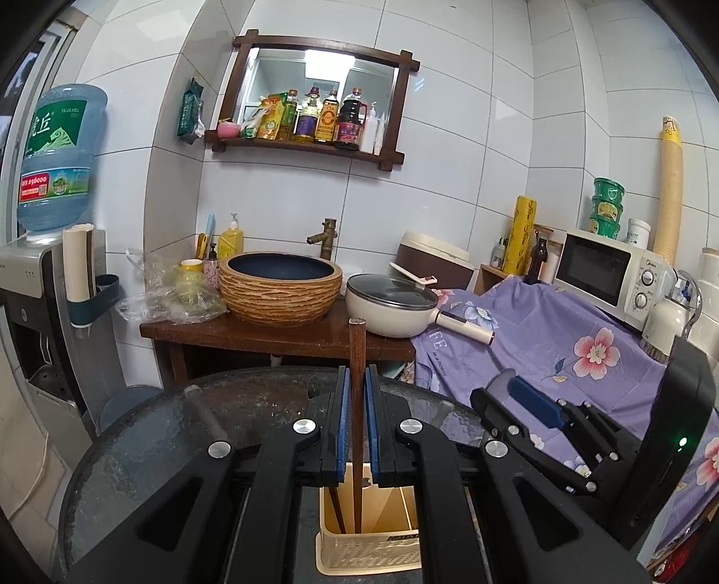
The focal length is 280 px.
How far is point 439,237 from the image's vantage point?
3.795ft

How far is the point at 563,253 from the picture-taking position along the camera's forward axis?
845 millimetres

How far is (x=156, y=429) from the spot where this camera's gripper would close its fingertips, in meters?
0.41

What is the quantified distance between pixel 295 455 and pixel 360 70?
49.90 inches

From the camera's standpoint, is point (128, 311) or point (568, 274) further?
point (568, 274)

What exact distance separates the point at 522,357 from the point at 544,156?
1.01 metres

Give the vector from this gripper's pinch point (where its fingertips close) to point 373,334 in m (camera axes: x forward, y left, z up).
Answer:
(0.669, -0.042, -0.060)

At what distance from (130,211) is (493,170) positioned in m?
1.42

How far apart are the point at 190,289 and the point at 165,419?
0.45m

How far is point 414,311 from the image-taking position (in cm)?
73.4

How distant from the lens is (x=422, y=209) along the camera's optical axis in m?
1.10

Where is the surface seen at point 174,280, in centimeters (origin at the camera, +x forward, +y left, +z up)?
(66.3, 53.1, 6.2)

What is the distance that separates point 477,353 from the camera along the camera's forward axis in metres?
0.74

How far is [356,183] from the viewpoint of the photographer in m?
1.02

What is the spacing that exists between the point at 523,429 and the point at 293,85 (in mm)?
1224

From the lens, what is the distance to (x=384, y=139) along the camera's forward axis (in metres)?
0.94

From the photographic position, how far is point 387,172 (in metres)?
1.02

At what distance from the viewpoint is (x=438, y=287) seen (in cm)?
95.1

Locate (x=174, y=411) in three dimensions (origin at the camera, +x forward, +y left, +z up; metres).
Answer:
(0.371, 0.320, -0.189)

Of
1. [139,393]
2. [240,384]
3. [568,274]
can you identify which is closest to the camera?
[240,384]

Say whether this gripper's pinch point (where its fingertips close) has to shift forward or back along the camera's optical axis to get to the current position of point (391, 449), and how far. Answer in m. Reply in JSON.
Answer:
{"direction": "back", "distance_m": 0.059}

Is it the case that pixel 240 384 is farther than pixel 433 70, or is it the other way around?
pixel 433 70

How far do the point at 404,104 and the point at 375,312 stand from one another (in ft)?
2.89

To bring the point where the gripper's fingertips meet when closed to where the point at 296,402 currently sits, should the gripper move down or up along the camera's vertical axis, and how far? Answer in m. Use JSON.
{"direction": "down", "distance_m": 0.151}

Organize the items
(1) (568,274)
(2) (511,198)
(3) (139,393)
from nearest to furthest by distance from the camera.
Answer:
1. (3) (139,393)
2. (1) (568,274)
3. (2) (511,198)

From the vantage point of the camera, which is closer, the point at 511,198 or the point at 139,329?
the point at 139,329

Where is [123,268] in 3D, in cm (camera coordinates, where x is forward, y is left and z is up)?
(57.0, 67.4, 9.8)
